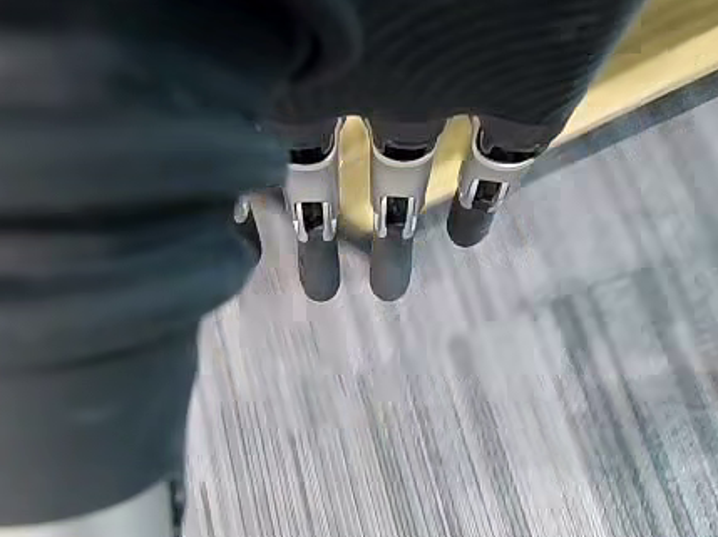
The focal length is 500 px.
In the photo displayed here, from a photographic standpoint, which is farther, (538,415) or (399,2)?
(538,415)

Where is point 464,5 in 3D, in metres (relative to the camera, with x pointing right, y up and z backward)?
(0.013, 0.032, -0.065)

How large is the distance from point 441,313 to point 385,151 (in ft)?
1.647

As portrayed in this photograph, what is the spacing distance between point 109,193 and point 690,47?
0.554 metres

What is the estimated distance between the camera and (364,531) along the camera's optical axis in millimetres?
603

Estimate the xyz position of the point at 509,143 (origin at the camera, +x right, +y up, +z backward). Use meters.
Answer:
(0.033, 0.027, -0.115)

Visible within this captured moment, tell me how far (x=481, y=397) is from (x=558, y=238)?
0.657 feet

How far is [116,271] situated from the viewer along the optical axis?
46 mm

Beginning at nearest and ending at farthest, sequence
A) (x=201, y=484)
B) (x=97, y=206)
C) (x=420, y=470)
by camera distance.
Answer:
(x=97, y=206) < (x=420, y=470) < (x=201, y=484)

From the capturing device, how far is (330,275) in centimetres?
16.6

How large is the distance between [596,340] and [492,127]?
49.4cm

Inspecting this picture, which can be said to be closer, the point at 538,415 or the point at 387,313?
the point at 538,415

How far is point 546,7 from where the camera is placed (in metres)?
0.066

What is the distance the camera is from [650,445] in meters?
0.495

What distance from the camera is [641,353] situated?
0.516 meters

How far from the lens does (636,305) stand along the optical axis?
0.528 m

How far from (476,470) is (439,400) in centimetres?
8.9

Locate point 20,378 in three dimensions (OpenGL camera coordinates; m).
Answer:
(-0.029, -0.009, -0.043)

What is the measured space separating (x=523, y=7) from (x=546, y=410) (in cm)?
54.5

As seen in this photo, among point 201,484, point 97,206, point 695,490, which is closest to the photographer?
point 97,206

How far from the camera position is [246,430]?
704 millimetres

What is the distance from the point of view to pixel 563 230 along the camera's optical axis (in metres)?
0.574

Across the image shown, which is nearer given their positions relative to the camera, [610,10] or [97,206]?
[97,206]
